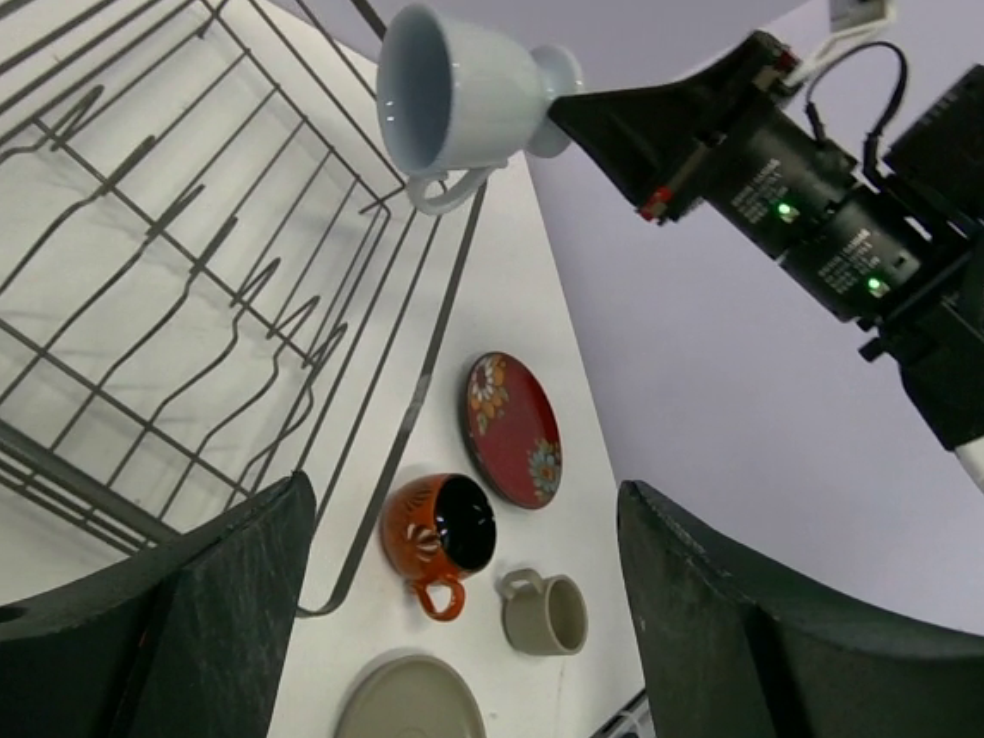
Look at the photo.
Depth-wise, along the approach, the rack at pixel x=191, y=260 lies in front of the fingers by 10 inches.
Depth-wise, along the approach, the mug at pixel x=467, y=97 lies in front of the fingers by 10 inches.
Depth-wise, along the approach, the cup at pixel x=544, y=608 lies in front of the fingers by 6 inches.
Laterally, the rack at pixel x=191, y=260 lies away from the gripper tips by 7 inches left.
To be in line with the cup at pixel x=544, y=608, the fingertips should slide 2 inches right.
